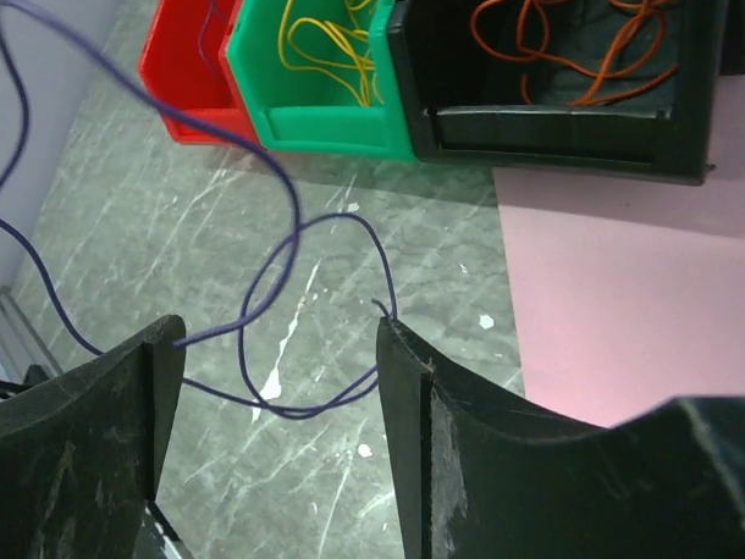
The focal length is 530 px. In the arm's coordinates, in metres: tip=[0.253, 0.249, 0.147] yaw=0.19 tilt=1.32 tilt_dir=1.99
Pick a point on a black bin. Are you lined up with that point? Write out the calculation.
Black bin: pixel (638, 137)
Going straight down, the gripper lands at: (488, 382)
Offset right in the picture ≈ 0.085 m
Offset up in the picture ≈ 0.074 m
Picture right, in the arm's axes = (cos(yaw), sin(yaw)) = (cos(0.19), sin(0.19)) = (0.982, 0.189)
Picture up, in the arm's axes = (-sin(yaw), cos(yaw)) = (-0.189, 0.982)
Move = offset right * picture right + offset up * picture up = 0.085 * (0.982, 0.189) + 0.074 * (-0.189, 0.982) = (0.069, 0.089) m
Target = tip + move = (0.253, 0.249) + (0.069, 0.089) = (0.322, 0.338) m
Distance to move = sqrt(0.069^2 + 0.089^2) = 0.113 m
Lined up (within 0.02 m)? 0.113 >= 0.02, so no
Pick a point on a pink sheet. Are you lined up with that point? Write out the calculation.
Pink sheet: pixel (658, 269)
Going straight down, the gripper lands at: (488, 382)
Offset right in the picture ≈ 0.076 m
Offset up in the picture ≈ 0.037 m
Picture right, in the arm's axes = (cos(yaw), sin(yaw)) = (cos(0.19), sin(0.19)) = (0.982, 0.189)
Picture up, in the arm's axes = (-sin(yaw), cos(yaw)) = (-0.189, 0.982)
Move = offset right * picture right + offset up * picture up = 0.076 * (0.982, 0.189) + 0.037 * (-0.189, 0.982) = (0.068, 0.051) m
Target = tip + move = (0.253, 0.249) + (0.068, 0.051) = (0.321, 0.300) m
Distance to move = sqrt(0.068^2 + 0.051^2) = 0.085 m
Lined up (within 0.02 m)? 0.085 >= 0.02, so no
